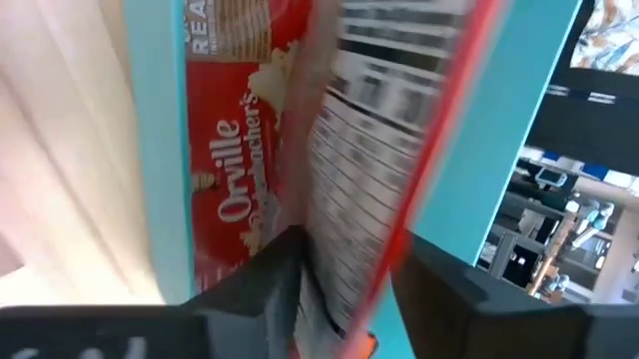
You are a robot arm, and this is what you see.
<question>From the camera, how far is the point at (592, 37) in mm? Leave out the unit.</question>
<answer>3267</answer>
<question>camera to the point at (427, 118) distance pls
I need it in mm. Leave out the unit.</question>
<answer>62</answer>
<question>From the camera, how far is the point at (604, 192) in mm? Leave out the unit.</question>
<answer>3633</answer>
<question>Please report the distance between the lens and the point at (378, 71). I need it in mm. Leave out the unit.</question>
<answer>72</answer>
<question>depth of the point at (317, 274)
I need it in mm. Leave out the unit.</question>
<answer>93</answer>
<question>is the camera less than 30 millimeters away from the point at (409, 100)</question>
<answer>No.</answer>
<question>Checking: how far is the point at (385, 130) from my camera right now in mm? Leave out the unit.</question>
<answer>70</answer>
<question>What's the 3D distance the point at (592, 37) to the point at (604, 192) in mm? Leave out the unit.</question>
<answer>1703</answer>
